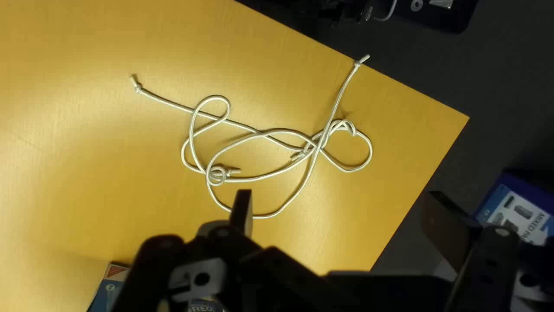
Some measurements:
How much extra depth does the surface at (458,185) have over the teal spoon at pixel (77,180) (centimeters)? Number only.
Not visible.
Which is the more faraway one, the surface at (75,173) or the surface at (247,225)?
surface at (75,173)
